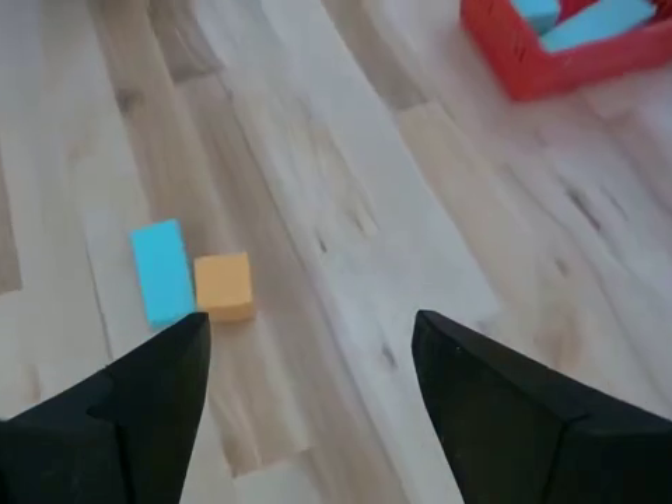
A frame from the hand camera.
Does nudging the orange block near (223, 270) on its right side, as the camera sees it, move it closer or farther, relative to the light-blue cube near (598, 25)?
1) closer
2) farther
2)
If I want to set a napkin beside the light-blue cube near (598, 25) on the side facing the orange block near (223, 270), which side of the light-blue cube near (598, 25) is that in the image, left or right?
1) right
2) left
2)
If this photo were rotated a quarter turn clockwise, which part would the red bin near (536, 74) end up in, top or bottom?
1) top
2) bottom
2)
